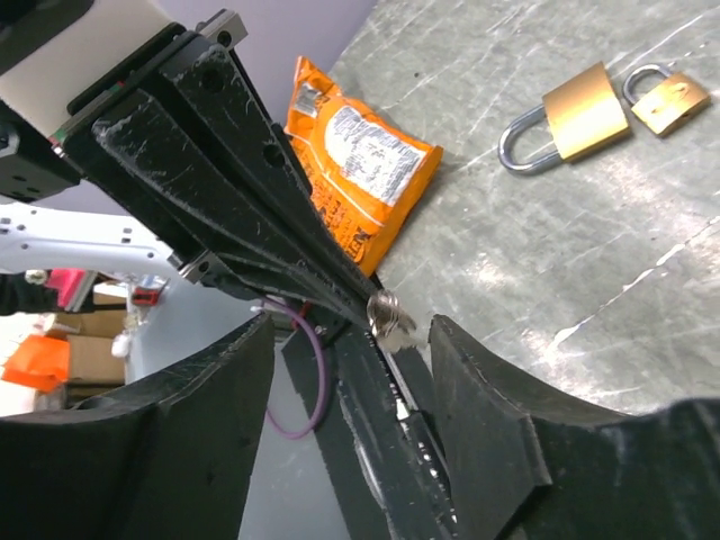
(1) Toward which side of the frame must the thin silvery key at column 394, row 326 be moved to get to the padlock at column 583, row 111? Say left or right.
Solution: Right
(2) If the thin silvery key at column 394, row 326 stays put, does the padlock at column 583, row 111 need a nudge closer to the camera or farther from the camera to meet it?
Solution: Closer
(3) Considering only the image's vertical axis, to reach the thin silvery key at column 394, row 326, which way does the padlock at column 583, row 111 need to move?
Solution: Down
